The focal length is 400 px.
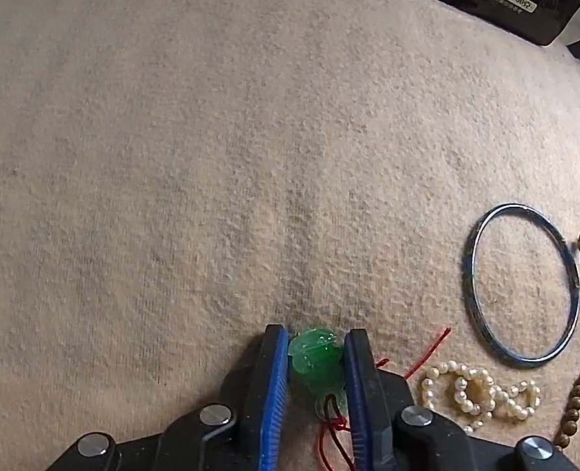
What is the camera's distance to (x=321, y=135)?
148mm

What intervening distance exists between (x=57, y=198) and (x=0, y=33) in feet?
0.328

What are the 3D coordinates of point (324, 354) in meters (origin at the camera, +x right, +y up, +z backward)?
(0.010, -0.035, -0.114)

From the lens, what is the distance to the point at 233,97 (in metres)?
0.145

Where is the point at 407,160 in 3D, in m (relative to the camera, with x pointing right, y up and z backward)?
(0.047, 0.030, -0.154)

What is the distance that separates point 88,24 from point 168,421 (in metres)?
0.161

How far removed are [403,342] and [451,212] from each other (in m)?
0.057

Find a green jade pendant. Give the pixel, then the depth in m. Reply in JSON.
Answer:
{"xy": [315, 365], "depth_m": 0.113}

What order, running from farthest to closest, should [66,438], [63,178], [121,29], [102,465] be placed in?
[121,29] → [63,178] → [66,438] → [102,465]

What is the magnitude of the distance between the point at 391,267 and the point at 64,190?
116 mm

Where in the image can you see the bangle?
(521, 284)

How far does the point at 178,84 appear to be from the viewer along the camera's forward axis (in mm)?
142

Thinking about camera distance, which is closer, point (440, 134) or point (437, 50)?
point (440, 134)

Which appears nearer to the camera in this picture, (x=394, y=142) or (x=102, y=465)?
(x=102, y=465)

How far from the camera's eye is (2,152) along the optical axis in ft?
0.381

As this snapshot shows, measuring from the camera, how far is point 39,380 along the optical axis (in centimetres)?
9.8

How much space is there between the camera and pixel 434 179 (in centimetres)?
15.4

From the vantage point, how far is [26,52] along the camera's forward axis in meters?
0.131

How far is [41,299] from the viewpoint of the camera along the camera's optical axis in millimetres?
106
